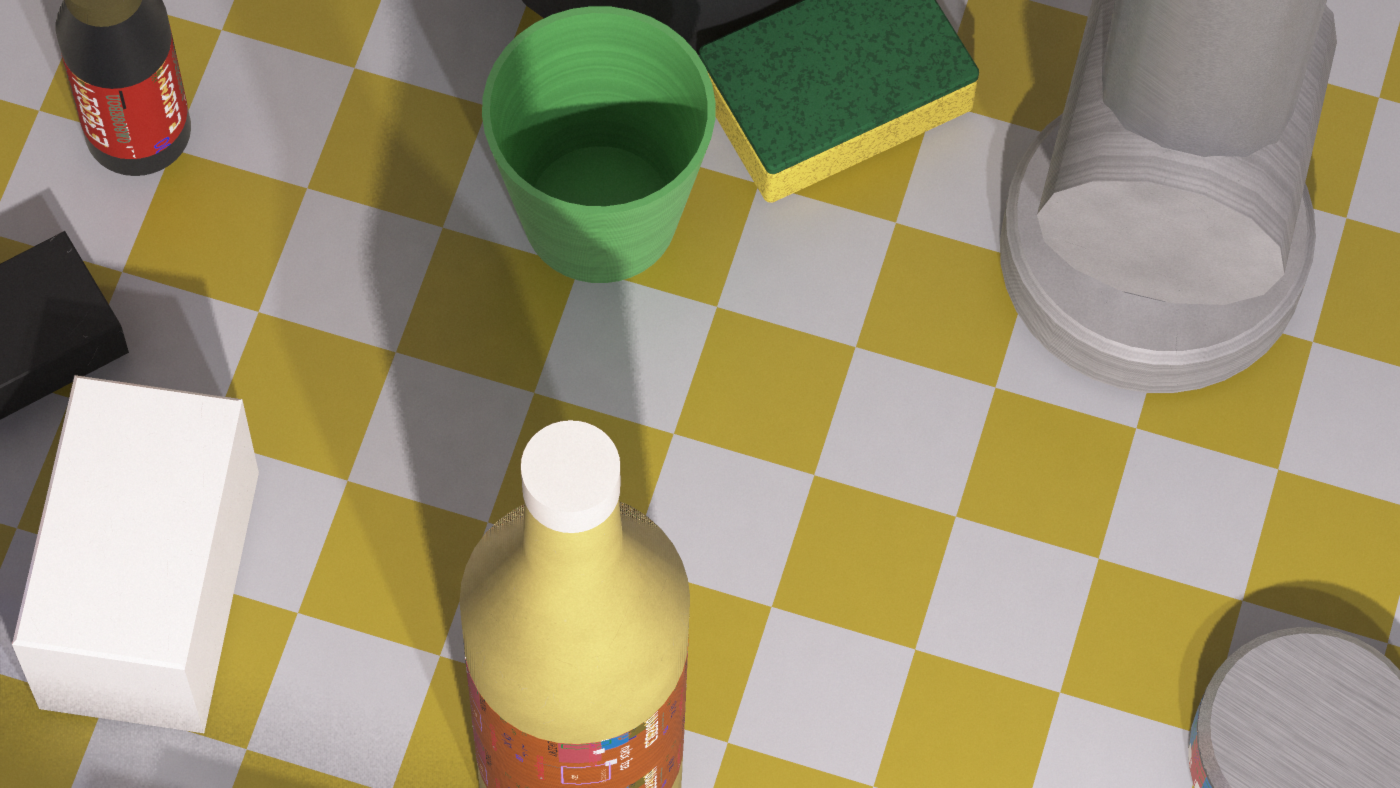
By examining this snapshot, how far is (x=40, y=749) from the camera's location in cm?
145.0

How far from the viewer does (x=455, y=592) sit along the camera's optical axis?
1478mm

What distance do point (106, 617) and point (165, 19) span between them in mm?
237

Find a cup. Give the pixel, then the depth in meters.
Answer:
(599, 137), 1.545 meters

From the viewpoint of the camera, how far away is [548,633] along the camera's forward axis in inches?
48.86

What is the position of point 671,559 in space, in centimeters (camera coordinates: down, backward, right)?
(5.4, -127.4, -0.9)

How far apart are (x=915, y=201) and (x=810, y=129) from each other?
0.183ft

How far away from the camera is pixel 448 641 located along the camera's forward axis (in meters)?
1.470

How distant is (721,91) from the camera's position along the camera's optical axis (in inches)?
60.32

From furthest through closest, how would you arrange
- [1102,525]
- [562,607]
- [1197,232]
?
[1102,525]
[1197,232]
[562,607]

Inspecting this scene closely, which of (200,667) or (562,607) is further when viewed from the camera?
(200,667)

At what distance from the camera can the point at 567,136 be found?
1539 millimetres

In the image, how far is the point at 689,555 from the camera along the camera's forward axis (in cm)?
148.5

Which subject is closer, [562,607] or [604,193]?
[562,607]

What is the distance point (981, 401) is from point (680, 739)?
0.216 metres

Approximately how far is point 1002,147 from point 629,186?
0.151 m

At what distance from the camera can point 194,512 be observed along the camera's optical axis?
1.409 meters

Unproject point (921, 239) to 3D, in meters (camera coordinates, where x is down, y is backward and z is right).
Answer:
(-0.061, -1.541, 0.088)

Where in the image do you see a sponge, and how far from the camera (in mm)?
(835, 85), 1532 mm
